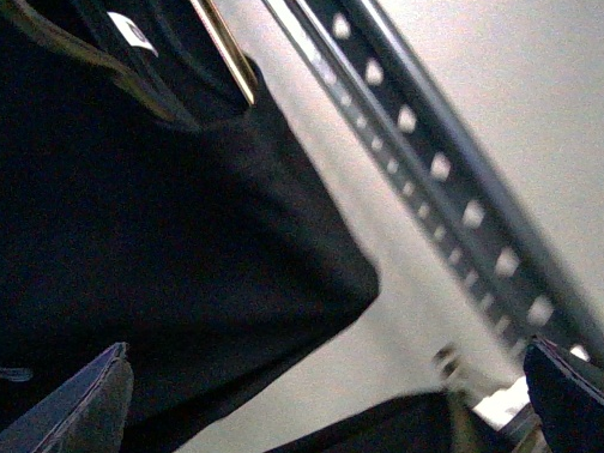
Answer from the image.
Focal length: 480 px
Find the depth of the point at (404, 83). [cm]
44.5 centimeters
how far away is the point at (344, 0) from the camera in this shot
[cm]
45.0 centimeters
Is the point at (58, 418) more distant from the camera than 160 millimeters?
nope
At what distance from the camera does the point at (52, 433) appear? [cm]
7.0 centimeters
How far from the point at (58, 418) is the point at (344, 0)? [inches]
17.8 inches
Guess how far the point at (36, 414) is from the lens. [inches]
2.9 inches
